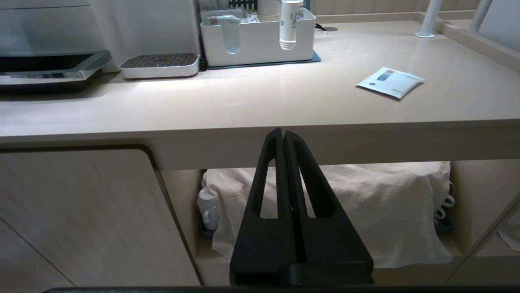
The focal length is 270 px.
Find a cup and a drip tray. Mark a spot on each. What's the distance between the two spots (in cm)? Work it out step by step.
Cup: at (286, 22), depth ≈ 64.2 cm
Drip tray: at (159, 65), depth ≈ 64.0 cm
Gap across the image ≈ 32.4 cm
Depth gap = 64.2 - 64.0 = 0.2 cm
Total distance = √(gap across the image² + depth gap²) = √(32.4² + 0.2²) = 32.4 cm
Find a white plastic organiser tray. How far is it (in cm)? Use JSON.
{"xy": [261, 50], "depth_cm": 66.7}
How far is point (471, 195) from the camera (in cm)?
73.7
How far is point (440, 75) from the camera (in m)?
0.606
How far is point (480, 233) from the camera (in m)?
0.720
